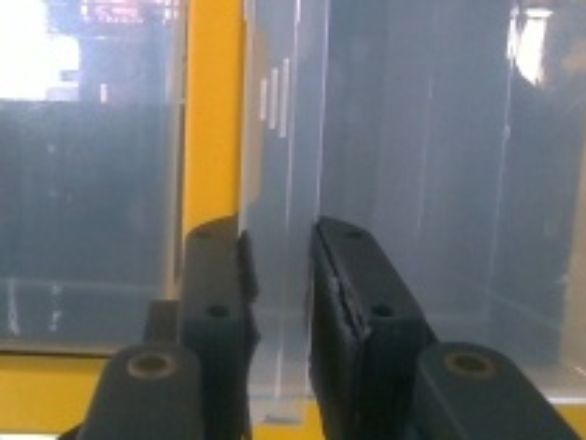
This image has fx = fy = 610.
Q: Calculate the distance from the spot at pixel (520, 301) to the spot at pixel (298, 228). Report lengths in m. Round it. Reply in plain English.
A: The segment joining the spot at pixel (520, 301) and the spot at pixel (298, 228) has a length of 0.07 m.
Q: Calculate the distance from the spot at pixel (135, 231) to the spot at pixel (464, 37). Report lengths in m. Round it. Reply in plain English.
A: The segment joining the spot at pixel (135, 231) and the spot at pixel (464, 37) has a length of 0.08 m.
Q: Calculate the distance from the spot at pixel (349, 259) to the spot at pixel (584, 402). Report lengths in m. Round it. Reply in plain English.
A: The segment joining the spot at pixel (349, 259) and the spot at pixel (584, 402) has a length of 0.07 m.
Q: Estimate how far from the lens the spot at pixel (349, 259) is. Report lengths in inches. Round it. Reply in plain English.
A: The estimated depth of the spot at pixel (349, 259) from the camera is 4 in.
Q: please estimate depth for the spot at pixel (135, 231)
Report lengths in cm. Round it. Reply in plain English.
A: The spot at pixel (135, 231) is at a depth of 13 cm.
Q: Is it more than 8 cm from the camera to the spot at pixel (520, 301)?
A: Yes
